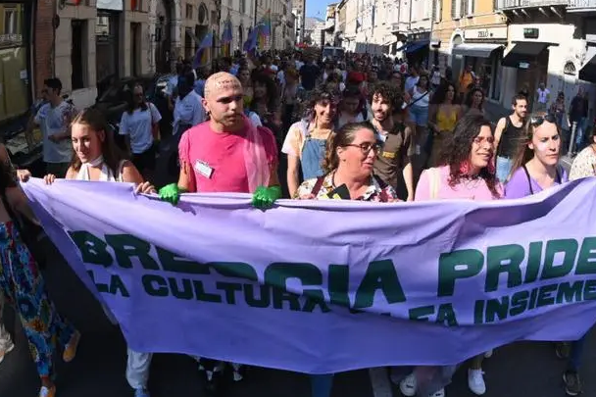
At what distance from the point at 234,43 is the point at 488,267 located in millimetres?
45658

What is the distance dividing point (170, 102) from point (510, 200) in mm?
9765

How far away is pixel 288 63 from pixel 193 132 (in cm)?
1775

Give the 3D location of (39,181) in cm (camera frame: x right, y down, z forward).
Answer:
(-161, -10, 368)

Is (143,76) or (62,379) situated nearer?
(62,379)

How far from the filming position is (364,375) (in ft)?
14.6

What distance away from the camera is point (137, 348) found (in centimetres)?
372

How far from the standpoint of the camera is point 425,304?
345 centimetres

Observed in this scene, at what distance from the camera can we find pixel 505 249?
136 inches

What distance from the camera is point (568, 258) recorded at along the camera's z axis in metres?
3.59

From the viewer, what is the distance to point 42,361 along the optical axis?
3972mm

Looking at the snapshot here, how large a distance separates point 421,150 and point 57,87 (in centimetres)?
630

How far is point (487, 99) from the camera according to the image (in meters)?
33.1

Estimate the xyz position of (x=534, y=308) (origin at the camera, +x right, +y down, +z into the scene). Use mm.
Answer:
(1472, 682, 3635)

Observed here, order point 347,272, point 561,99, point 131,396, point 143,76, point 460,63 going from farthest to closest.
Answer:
point 460,63 → point 561,99 → point 143,76 → point 131,396 → point 347,272

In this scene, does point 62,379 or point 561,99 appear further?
point 561,99

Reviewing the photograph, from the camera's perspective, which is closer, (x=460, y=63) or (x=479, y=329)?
(x=479, y=329)

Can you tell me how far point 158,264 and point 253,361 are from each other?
2.74 feet

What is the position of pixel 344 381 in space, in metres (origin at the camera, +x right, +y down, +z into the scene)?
(0.35, 1.37, 4.38)

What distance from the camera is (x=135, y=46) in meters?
24.0

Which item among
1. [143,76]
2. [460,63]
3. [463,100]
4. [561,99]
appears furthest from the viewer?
[460,63]

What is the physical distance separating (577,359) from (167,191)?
3117 mm

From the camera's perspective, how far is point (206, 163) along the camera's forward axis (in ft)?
12.2
